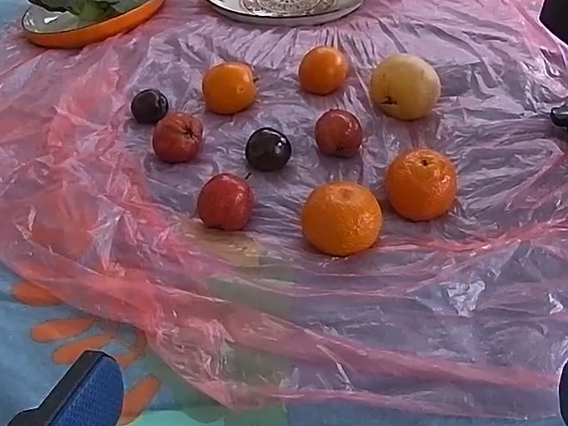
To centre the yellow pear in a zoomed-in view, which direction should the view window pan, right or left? right
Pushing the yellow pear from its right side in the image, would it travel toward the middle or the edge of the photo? the middle
